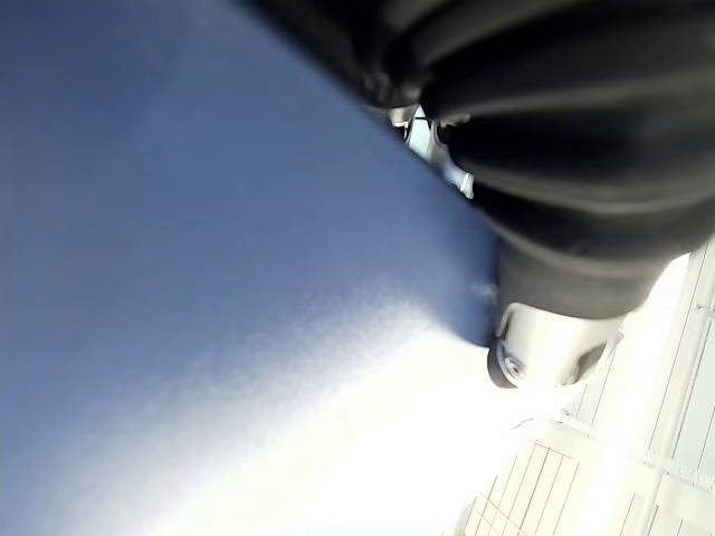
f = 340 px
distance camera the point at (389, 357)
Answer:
I'd estimate 0.081 m.
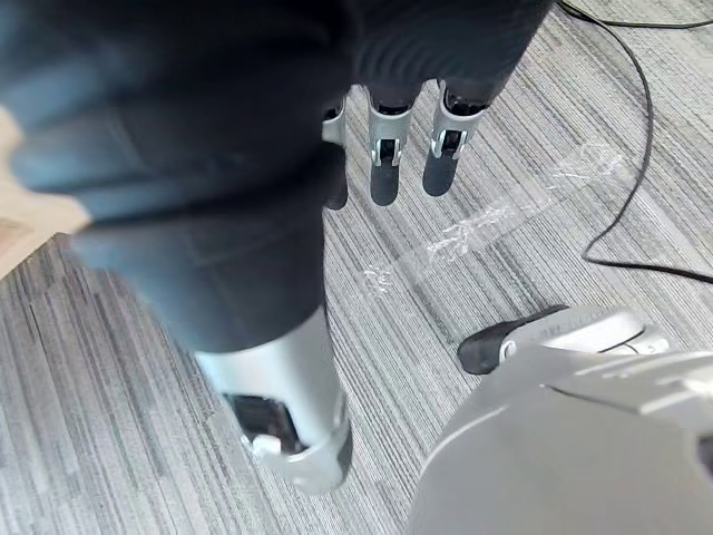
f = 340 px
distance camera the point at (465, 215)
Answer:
I'd estimate 0.557 m.
